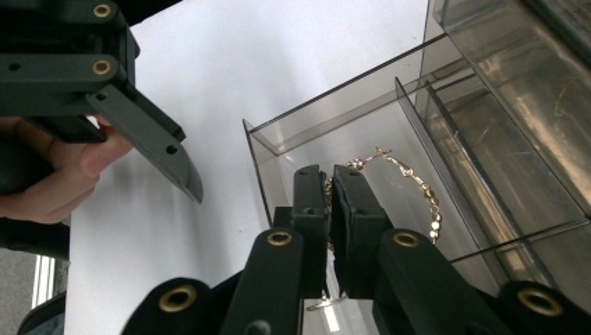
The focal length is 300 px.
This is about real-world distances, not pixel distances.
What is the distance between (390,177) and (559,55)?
0.105 meters

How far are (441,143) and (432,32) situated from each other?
0.207 feet

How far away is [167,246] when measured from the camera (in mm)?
190

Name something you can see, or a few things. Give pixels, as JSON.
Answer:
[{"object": "gold chain bracelet", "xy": [424, 190]}]

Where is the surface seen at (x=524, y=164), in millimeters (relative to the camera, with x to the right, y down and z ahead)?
(112, -2, 146)

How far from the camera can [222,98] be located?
0.224 meters

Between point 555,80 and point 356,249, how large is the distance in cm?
5.9

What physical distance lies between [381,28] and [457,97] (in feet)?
0.260

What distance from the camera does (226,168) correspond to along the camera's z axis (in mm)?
199

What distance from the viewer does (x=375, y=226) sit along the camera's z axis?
7.0 centimetres

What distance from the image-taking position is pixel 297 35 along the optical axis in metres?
0.224

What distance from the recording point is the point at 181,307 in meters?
0.053

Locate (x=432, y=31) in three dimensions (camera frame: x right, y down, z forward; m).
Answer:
(0.052, -0.052, 0.115)

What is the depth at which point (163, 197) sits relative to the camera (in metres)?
0.205

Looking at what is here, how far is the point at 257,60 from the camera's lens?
22.7 centimetres

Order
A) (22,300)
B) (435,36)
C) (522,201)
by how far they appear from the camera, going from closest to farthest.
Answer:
1. (435,36)
2. (522,201)
3. (22,300)

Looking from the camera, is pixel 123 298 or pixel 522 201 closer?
pixel 522 201

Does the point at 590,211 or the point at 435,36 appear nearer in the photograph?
the point at 590,211
